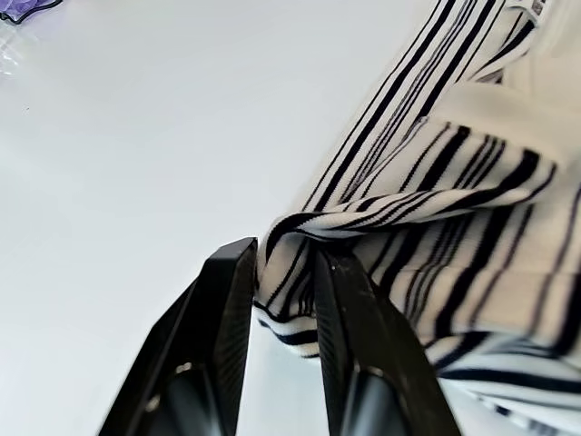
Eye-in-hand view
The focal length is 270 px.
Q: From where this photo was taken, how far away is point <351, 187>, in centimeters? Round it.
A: Around 12cm.
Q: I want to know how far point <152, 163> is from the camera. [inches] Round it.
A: Around 7in.
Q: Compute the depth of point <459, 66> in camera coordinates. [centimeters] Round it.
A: 14cm, roughly.
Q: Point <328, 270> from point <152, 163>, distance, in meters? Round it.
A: Around 0.16m, point to point.
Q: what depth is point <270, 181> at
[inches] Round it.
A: Approximately 6in.
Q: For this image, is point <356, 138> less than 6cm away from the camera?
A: nope
